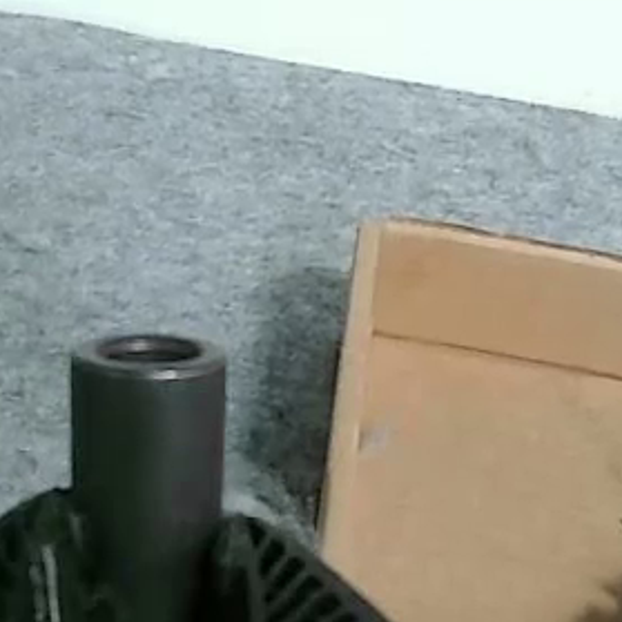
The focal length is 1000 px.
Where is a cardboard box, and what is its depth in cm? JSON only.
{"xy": [618, 324], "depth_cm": 29.3}
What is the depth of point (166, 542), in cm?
12.3
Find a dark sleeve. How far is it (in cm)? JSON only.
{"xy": [146, 451], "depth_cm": 12.0}
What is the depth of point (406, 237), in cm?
28.6
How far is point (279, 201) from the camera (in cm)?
36.4
